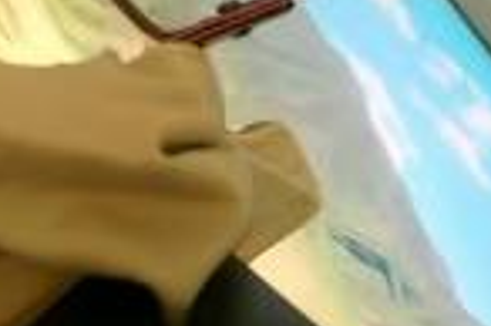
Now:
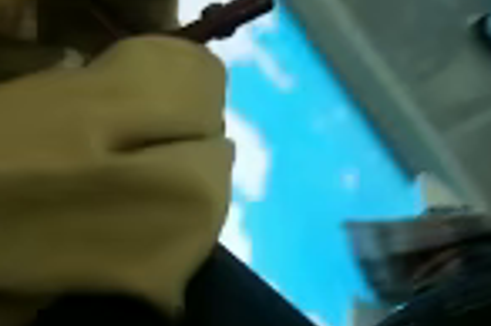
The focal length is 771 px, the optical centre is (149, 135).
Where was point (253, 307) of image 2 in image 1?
on the gripper
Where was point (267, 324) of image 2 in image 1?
on the gripper
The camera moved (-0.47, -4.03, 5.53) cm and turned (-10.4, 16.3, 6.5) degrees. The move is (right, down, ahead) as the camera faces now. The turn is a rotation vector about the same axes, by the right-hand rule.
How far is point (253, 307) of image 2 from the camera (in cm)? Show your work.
In image 1: it moves with the camera, so can't triangulate
Depth by eye ≈ 12.5 cm
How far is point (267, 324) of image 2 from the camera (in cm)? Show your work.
In image 1: it moves with the camera, so can't triangulate
Depth by eye ≈ 11.7 cm
